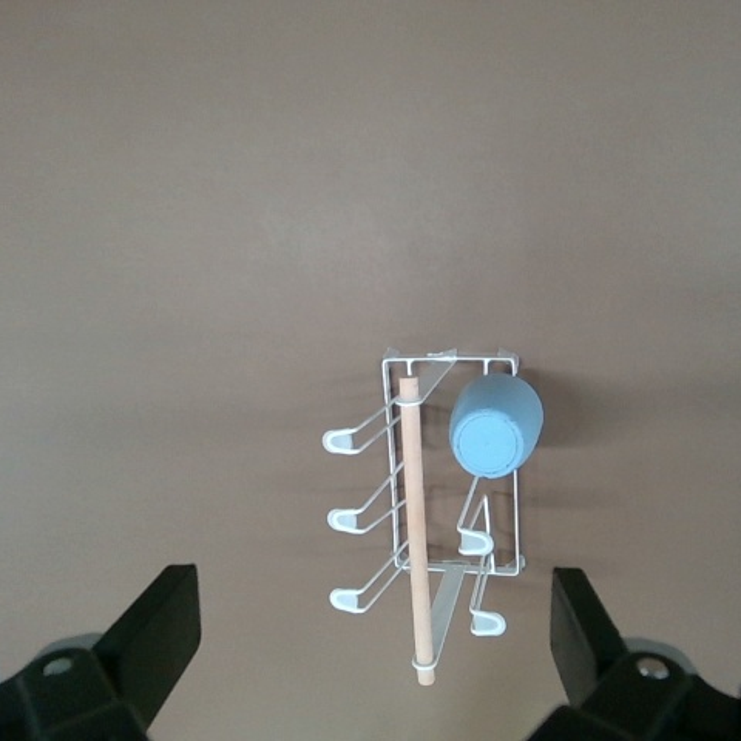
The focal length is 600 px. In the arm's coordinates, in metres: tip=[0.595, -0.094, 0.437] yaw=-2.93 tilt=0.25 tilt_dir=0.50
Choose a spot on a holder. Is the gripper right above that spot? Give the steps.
Holder: at (414, 525)
Where the gripper would land: (496, 390)
Error right in the picture ≈ -0.055 m
Error up in the picture ≈ -0.094 m
Picture right, in the arm's axes = (cos(yaw), sin(yaw)) = (cos(-2.93), sin(-2.93)) = (-0.978, -0.210)
Picture up, in the arm's axes = (-sin(yaw), cos(yaw)) = (0.210, -0.978)
Move = error right × picture right + error up × picture up = -0.055 × (-0.978, -0.210) + (-0.094) × (0.210, -0.978) = (0.034, 0.103) m
Goal = tip + move = (0.595, -0.094) + (0.034, 0.103) = (0.629, 0.009) m
Distance to move = √(0.034² + 0.103²) = 0.108 m
Lined up (within 0.02 m)? 0.108 ≥ 0.02, so no
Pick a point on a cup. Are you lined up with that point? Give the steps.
Cup: at (496, 426)
Where the gripper would land: (496, 390)
Error right in the picture ≈ 0.004 m
Error up in the picture ≈ -0.018 m
Picture right, in the arm's axes = (cos(yaw), sin(yaw)) = (cos(-2.93), sin(-2.93)) = (-0.978, -0.210)
Picture up, in the arm's axes = (-sin(yaw), cos(yaw)) = (0.210, -0.978)
Move = error right × picture right + error up × picture up = 0.004 × (-0.978, -0.210) + (-0.018) × (0.210, -0.978) = (-0.008, 0.017) m
Goal = tip + move = (0.595, -0.094) + (-0.008, 0.017) = (0.587, -0.077) m
Distance to move = √((-0.008)² + 0.017²) = 0.019 m
Lined up (within 0.02 m)? 0.019 < 0.02, so yes
